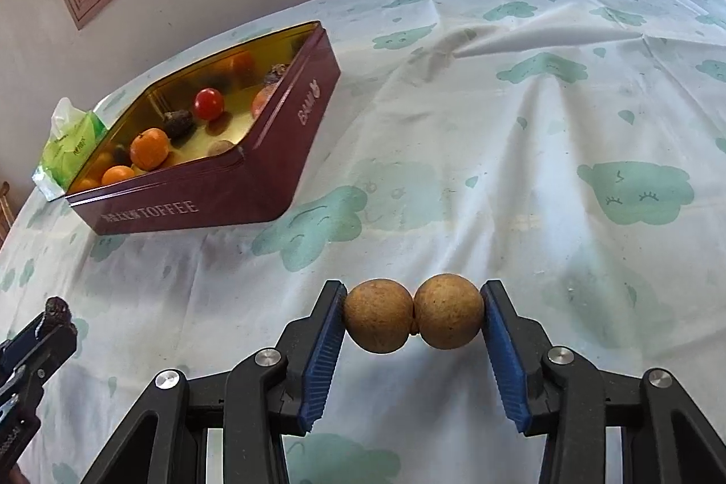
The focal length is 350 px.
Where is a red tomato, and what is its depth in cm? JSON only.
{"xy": [209, 101], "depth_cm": 27.6}
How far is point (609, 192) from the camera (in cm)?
15.2
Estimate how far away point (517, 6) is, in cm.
32.6
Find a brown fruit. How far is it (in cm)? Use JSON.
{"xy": [447, 300], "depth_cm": 10.3}
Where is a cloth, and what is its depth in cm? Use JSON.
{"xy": [606, 140], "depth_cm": 17.5}
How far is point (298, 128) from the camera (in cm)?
20.9
